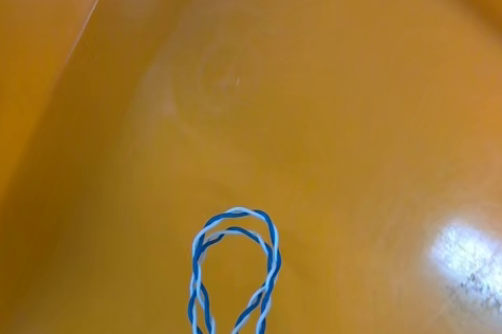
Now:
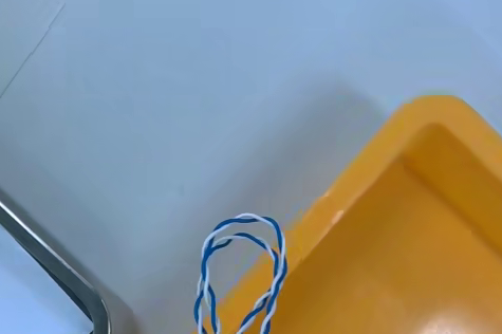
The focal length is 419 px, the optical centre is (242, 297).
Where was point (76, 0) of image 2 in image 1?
out of view
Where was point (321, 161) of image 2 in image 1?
out of view
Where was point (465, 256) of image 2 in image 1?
[398, 37]
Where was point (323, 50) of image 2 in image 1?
out of view
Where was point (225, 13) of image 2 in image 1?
out of view
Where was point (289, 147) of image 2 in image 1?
out of view
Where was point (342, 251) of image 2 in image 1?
[128, 66]
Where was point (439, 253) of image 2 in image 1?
[336, 38]
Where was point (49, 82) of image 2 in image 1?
out of view
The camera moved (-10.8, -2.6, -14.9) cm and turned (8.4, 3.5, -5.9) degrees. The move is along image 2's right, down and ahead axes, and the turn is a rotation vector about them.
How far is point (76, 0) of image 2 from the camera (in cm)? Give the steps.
Match in image 1: out of view, so can't triangulate
Depth ~ 27.7 cm
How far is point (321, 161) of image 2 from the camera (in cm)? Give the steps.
Match in image 1: out of view, so can't triangulate
Depth ~ 28.4 cm
